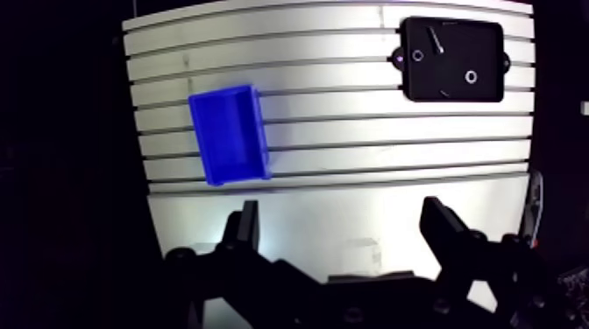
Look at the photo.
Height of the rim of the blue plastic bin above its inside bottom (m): 0.072
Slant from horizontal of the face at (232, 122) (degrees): 2
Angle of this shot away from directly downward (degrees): 17
